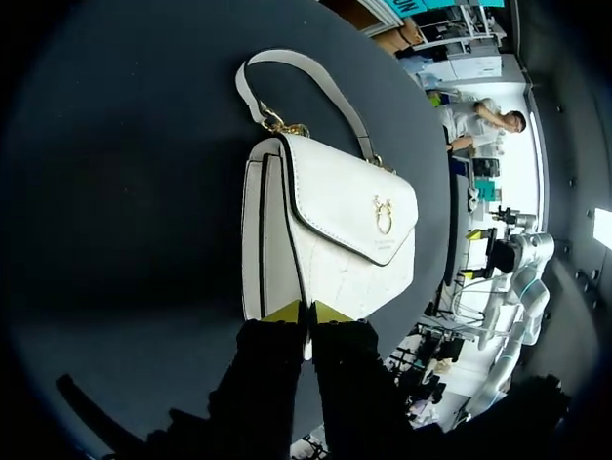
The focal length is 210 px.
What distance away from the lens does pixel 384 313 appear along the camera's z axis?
0.322m

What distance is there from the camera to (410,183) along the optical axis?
0.351 m

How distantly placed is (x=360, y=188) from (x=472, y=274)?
487 mm

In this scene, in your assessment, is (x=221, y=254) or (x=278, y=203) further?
(x=221, y=254)

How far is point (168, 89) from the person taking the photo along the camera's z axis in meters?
0.091

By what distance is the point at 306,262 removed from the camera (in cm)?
10.4

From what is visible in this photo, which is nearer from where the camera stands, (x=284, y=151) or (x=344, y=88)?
(x=284, y=151)

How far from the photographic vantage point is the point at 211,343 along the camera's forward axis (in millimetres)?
130

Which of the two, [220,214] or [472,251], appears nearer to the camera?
[220,214]

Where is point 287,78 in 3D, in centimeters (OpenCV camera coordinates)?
(-1.7, -13.8, 15.1)

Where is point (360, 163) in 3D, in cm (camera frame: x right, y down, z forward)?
(3.9, -4.7, 13.9)

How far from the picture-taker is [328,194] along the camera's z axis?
11.1 centimetres

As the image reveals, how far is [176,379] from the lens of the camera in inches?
4.18

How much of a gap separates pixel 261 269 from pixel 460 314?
5.670 m

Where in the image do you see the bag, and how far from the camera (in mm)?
(332, 231), 110 mm

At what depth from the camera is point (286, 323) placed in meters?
0.084

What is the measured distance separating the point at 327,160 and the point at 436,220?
21.97 inches

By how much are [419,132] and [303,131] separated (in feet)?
1.256
